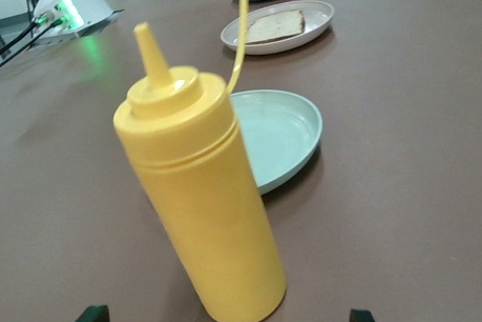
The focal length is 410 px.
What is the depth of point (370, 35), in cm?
62.9
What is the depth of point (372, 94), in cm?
49.0
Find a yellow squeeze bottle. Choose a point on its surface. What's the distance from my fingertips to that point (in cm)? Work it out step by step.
Where the fingertips would meet: pixel (233, 318), depth ≈ 16.4 cm
Yellow squeeze bottle: pixel (176, 123), depth ≈ 19.2 cm
Ahead = object depth − fingertip depth = 19.2 − 16.4 = 2.8 cm
Right of the fingertips ≈ -2.8 cm
Down from the fingertips ≈ -8.2 cm
Distance = √(ahead² + right² + down²) = √(2.8² + (-2.8)² + (-8.2)²) = 9.1 cm
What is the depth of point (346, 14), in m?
0.728
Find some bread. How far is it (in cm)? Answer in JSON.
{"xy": [281, 25], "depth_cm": 70.5}
